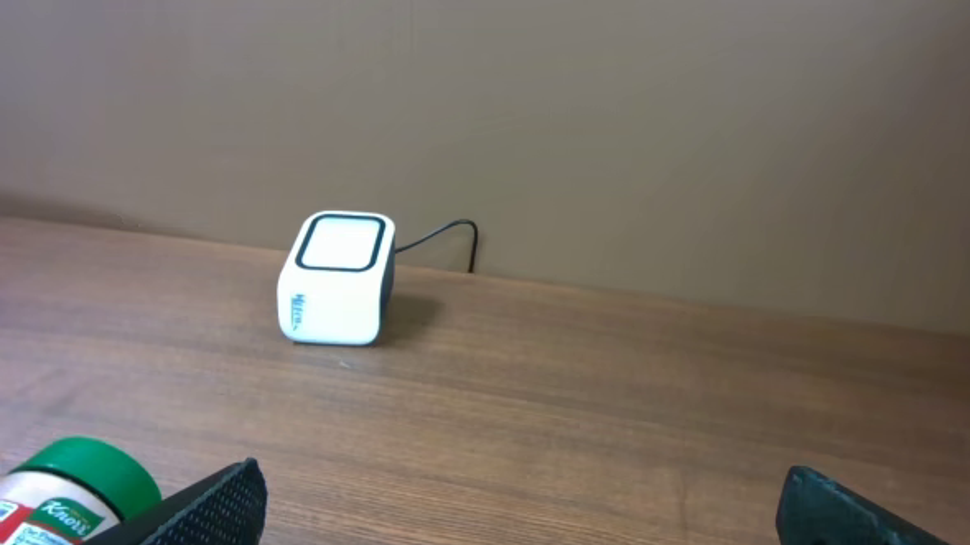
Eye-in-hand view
Suppose a light puff of air blows the jar slightly toward the camera's left. Do the jar and the white barcode scanner end up further apart or closer together?
A) further apart
B) closer together
Answer: A
Which arrow key, left or right, moves a cursor on this image from the white barcode scanner toward the jar?
A) left
B) right
Answer: A
If the jar were perfectly sharp in this shot, would any blur on the white barcode scanner come from it being behind the focus or in front of the focus?
A) in front of the focus
B) behind the focus
Answer: B
